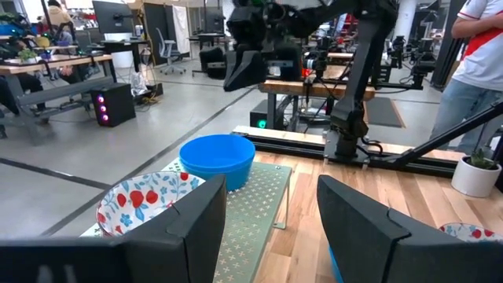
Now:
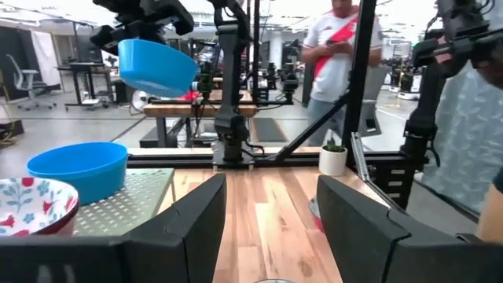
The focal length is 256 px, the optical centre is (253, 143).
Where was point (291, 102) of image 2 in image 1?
[421, 87]
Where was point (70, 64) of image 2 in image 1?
[198, 34]
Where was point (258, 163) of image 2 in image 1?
[374, 164]
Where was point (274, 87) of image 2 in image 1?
[399, 65]
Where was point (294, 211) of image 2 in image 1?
hidden
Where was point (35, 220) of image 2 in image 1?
hidden
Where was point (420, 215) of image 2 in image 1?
out of view
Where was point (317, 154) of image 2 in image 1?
[453, 164]
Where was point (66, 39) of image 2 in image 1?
[196, 11]
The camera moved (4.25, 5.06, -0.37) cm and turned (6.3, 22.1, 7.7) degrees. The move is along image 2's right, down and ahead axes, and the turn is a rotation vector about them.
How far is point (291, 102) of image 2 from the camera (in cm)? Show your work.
Match in image 1: (421, 87)
Lens distortion: small
With the camera's turn undone = (421, 87) rotated by (-6.3, -22.1, -7.7) degrees = (297, 110)
Parallax in y = 110 - 102 = 8 px, too small to triangulate
Estimated depth ≈ 201.8 cm
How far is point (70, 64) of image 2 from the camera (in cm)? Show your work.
Match in image 1: (198, 34)
Lens distortion: small
With the camera's turn undone = (198, 34) rotated by (-6.3, -22.1, -7.7) degrees = (69, 66)
Parallax in y = 66 - 64 = 2 px, too small to triangulate
Estimated depth ≈ 497.1 cm
